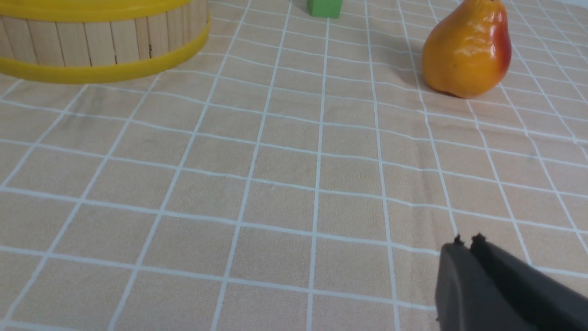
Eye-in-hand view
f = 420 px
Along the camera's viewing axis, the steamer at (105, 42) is 332 millimetres out.
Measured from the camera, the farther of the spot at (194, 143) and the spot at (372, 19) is the spot at (372, 19).
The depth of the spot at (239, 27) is 459 millimetres.
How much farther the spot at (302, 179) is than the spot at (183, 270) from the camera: 66 millimetres.
